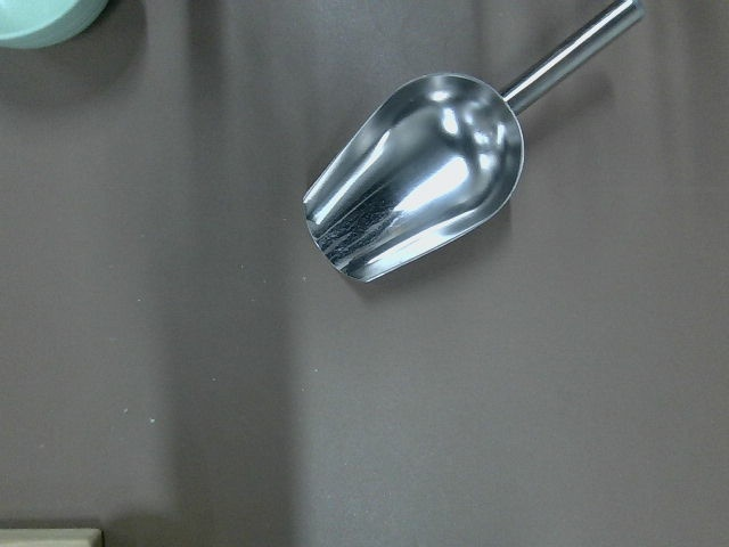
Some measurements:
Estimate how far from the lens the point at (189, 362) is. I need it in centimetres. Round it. 36
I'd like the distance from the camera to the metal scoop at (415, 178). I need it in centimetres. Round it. 34
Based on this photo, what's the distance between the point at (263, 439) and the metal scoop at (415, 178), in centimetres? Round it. 20
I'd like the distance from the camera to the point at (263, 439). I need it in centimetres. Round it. 36
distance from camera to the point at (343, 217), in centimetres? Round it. 35
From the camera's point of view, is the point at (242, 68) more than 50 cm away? no
